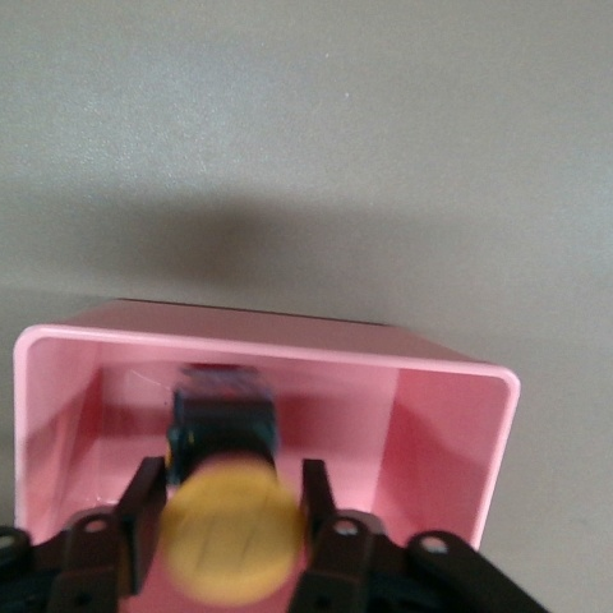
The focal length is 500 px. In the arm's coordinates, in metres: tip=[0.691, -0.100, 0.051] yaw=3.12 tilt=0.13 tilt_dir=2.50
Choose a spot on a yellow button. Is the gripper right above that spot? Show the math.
Yellow button: at (230, 545)
Where the gripper would land: (236, 488)
Gap right in the image ~ -0.003 m
Gap up in the image ~ 0.005 m (as if seen from straight overhead; perspective puts the point's pixel below the landing spot)
Image right, in the arm's axes = (cos(yaw), sin(yaw)) = (cos(3.12), sin(3.12)) = (-1.000, 0.022)
Image up, in the arm's axes = (-sin(yaw), cos(yaw)) = (-0.022, -1.000)
Move = gap right * image right + gap up * image up = -0.003 * (-1.000, 0.022) + 0.005 * (-0.022, -1.000) = (0.003, -0.005) m
New position = tip + move = (0.691, -0.100) + (0.003, -0.005) = (0.694, -0.105) m
Distance to move = sqrt(0.003**2 + (-0.005)**2) = 0.006 m
Lined up (within 0.02 m)? 0.006 < 0.02, so yes
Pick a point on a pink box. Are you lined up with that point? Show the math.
Pink box: at (406, 418)
Where the gripper would land: (236, 488)
Gap right in the image ~ 0.076 m
Gap up in the image ~ 0.003 m
Image right, in the arm's axes = (cos(yaw), sin(yaw)) = (cos(3.12), sin(3.12)) = (-1.000, 0.022)
Image up, in the arm's axes = (-sin(yaw), cos(yaw)) = (-0.022, -1.000)
Move = gap right * image right + gap up * image up = 0.076 * (-1.000, 0.022) + 0.003 * (-0.022, -1.000) = (-0.076, -0.001) m
New position = tip + move = (0.691, -0.100) + (-0.076, -0.001) = (0.615, -0.101) m
Distance to move = sqrt((-0.076)**2 + (-0.001)**2) = 0.076 m
Lined up (within 0.02 m)? 0.076 >= 0.02, so no
